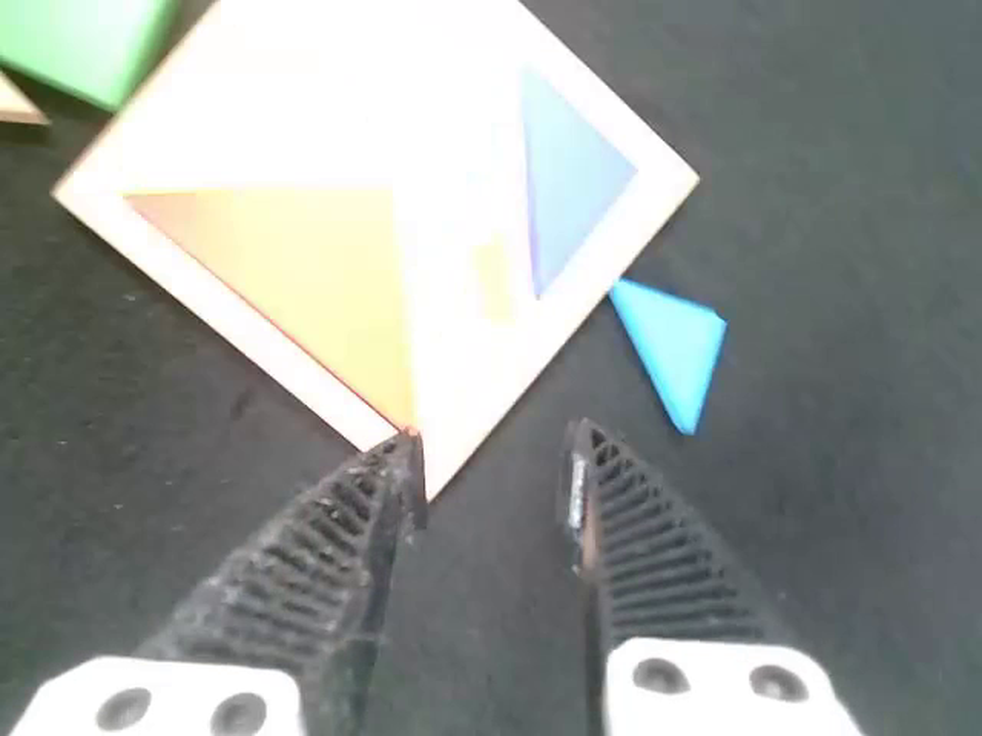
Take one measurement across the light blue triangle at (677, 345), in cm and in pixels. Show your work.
Real size ~ 2.7 cm
Opposite edges: (641, 364), (725, 322)
Apparent size = sqrt((725 - 641)**2 + (364 - 322)**2) = 94 px
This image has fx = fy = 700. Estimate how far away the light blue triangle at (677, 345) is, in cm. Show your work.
Distance = focal length * real size / apparent size = 700 * 2.7 / 94 = 20.1 cm
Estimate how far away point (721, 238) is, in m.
0.210
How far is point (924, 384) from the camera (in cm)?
22.0
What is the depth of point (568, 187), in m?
0.197
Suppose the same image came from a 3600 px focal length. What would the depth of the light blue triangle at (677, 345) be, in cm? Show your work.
Distance = focal length * real size / apparent size = 3600 * 2.7 / 94 = 103.4 cm
